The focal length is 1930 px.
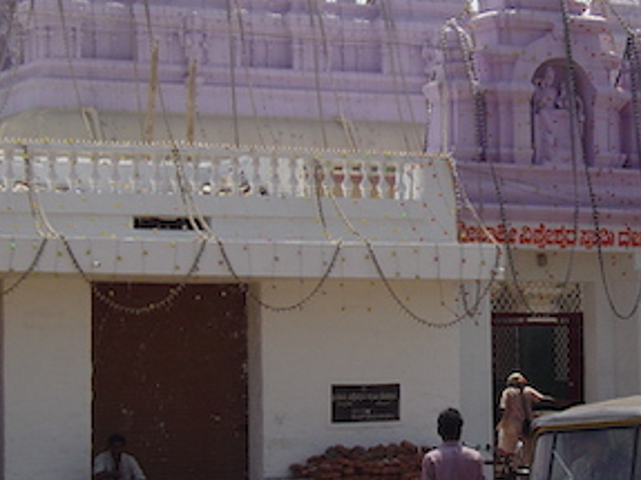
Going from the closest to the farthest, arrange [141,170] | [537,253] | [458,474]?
[458,474]
[141,170]
[537,253]

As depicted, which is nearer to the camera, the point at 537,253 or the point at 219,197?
the point at 219,197

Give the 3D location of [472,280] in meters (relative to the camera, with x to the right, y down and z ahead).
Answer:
(1.77, 0.47, 22.40)

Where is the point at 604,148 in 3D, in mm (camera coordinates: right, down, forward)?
(3783, -1222, 25579)

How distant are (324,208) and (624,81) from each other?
6.18 meters

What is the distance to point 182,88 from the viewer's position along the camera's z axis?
3086 centimetres

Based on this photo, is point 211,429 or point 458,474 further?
point 211,429

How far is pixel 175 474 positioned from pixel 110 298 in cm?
219

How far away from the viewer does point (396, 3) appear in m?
32.8

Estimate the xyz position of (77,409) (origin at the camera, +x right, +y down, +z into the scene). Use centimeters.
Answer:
(-260, 182, 2090)

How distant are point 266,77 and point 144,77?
6.95 feet

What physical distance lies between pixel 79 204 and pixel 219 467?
147 inches

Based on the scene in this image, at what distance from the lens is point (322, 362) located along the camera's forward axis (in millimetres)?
22275

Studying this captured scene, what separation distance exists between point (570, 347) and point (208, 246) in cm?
676

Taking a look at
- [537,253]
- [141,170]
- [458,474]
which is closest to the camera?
[458,474]

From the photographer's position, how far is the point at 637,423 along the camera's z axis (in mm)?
11002

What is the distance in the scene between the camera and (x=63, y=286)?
2088 centimetres

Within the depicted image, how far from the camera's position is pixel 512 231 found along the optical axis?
24185mm

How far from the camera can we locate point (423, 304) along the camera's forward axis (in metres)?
22.6

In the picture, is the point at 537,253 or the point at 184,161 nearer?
the point at 184,161

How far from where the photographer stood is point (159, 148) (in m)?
21.0

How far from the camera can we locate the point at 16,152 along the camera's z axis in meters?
20.4

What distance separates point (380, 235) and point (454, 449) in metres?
9.78
